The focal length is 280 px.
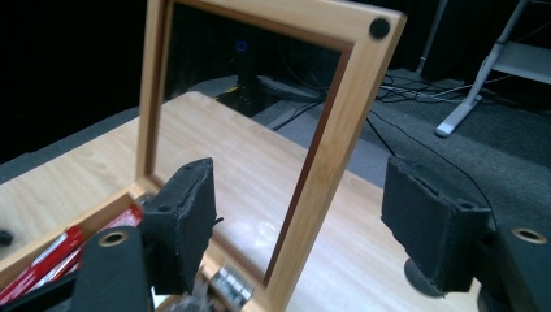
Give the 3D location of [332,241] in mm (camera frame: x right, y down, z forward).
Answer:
(72, 107, 355)

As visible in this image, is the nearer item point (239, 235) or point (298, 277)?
point (298, 277)

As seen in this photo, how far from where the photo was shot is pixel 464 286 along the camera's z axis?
7.1 cm

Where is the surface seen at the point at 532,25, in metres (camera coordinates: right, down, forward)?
(1.247, -0.633, 1.366)

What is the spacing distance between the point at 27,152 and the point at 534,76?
2399 mm

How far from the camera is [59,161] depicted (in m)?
0.469

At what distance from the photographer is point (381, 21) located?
0.145m

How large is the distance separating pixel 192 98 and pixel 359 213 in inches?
10.34

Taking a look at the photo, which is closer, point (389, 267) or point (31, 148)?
point (389, 267)

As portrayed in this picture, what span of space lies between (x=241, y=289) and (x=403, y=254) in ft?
0.688

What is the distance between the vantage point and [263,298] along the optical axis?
0.757 ft

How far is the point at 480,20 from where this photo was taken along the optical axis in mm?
1582

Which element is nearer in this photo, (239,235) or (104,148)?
(239,235)

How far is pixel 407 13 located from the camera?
179.7 centimetres

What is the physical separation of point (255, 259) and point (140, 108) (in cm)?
19.5

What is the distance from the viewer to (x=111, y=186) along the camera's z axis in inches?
16.80

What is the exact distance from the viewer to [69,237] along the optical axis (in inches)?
11.02

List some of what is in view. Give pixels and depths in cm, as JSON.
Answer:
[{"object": "hinge", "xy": [229, 285], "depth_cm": 24.6}, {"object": "sachets", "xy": [59, 256], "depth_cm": 27.0}]
